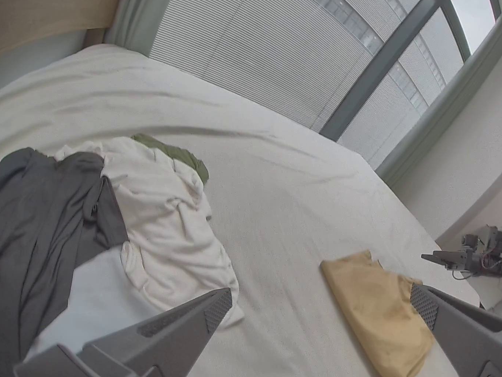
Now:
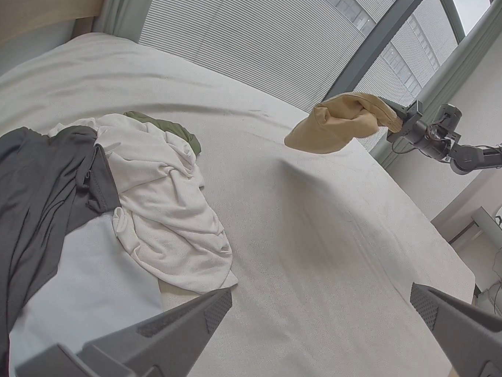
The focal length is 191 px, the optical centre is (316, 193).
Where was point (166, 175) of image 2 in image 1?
[173, 209]
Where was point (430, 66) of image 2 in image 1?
[436, 84]
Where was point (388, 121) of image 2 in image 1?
moved
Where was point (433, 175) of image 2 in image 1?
[439, 192]
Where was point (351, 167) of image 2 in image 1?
[357, 189]
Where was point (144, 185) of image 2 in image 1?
[151, 219]
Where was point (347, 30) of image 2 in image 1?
[354, 49]
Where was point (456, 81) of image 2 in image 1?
[462, 98]
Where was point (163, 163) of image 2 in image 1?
[171, 196]
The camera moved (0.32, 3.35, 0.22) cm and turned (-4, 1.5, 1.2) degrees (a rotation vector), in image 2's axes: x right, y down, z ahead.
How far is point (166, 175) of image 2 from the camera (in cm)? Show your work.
Match in image 1: (173, 209)
Lens distortion: too large to triangulate
Depth by eye: about 20.7 cm
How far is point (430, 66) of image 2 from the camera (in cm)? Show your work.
Match in image 1: (436, 84)
Lens distortion: too large to triangulate
Depth by eye: about 148.5 cm
